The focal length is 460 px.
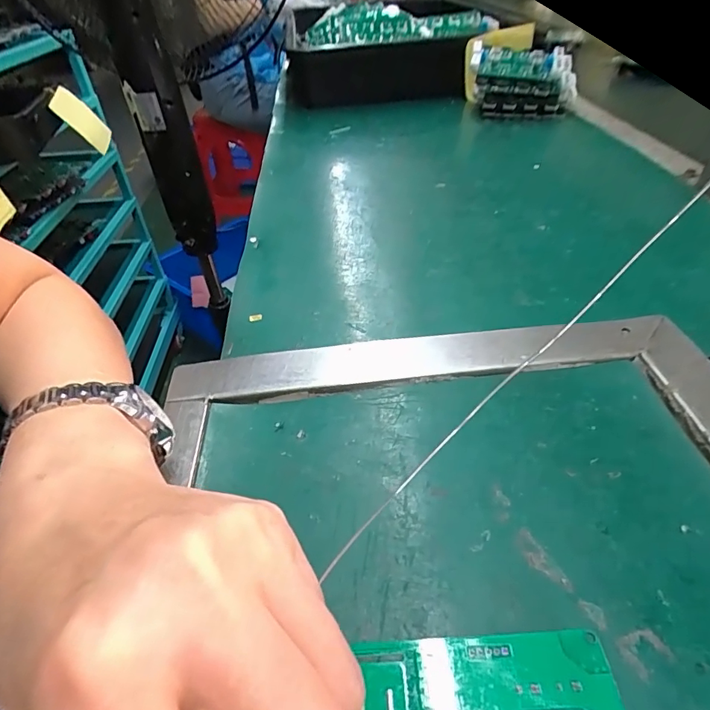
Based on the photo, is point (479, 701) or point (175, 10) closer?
point (479, 701)

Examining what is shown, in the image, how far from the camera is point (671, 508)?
0.197 metres

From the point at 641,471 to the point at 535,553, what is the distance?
0.227ft

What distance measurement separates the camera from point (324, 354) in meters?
0.273

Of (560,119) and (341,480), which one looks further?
(560,119)

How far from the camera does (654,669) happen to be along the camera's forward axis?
156mm

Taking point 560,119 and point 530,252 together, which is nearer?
point 530,252

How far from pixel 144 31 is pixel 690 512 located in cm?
72.4

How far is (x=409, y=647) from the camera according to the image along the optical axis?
145mm

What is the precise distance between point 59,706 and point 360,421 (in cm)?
17.3

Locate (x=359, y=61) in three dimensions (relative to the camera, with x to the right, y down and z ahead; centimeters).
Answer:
(0.6, -42.0, 66.1)

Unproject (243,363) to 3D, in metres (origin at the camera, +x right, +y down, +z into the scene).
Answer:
(-0.065, 0.005, 0.270)

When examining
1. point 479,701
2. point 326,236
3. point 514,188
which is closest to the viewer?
point 479,701

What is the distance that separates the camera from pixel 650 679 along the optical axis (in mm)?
154

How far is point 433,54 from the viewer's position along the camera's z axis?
635mm

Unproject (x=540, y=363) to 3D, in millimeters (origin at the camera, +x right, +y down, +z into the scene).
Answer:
(103, 5, 257)

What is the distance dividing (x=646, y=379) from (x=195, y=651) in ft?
0.818

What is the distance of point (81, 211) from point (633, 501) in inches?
55.93

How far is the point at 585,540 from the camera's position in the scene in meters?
0.190

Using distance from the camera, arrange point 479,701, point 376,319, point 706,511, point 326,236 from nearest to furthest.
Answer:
point 479,701 < point 706,511 < point 376,319 < point 326,236

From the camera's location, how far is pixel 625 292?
1.019 ft

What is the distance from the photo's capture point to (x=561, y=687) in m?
0.136

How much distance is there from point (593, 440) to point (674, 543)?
5.4 centimetres
